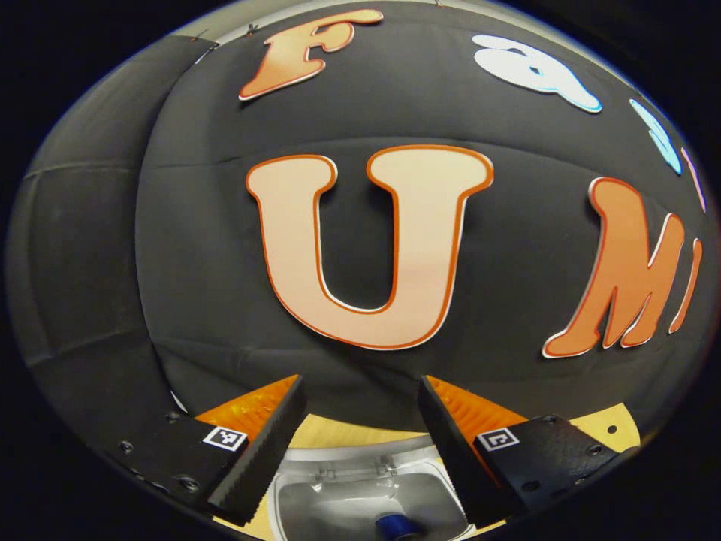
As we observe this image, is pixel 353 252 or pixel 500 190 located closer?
pixel 500 190

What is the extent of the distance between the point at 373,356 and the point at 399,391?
0.108 meters

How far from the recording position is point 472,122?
241 mm

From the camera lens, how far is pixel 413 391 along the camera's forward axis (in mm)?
392

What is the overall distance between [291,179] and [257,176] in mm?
69

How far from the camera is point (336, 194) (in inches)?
12.94

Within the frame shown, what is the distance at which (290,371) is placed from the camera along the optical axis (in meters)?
0.437

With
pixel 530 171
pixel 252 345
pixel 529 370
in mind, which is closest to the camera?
pixel 530 171

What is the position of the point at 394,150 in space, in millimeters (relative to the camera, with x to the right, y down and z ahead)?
(43, -172, 267)

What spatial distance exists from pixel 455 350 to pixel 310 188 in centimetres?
35.9

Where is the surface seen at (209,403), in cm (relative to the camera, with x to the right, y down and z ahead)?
(-43.6, 42.8, 48.7)

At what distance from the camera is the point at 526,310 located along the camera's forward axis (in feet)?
0.938

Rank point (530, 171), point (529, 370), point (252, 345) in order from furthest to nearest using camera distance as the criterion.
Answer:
point (252, 345) → point (529, 370) → point (530, 171)

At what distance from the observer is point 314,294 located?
385mm

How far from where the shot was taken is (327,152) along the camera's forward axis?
0.314m

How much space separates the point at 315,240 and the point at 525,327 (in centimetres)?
35.7

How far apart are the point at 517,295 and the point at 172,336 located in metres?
0.707

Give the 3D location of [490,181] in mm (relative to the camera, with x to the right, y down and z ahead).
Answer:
(143, -112, 220)

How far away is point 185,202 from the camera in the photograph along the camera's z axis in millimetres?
368

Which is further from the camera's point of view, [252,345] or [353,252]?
[252,345]

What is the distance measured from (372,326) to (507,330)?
0.212 meters

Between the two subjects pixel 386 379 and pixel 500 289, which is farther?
pixel 386 379

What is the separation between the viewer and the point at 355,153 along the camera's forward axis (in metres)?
0.303
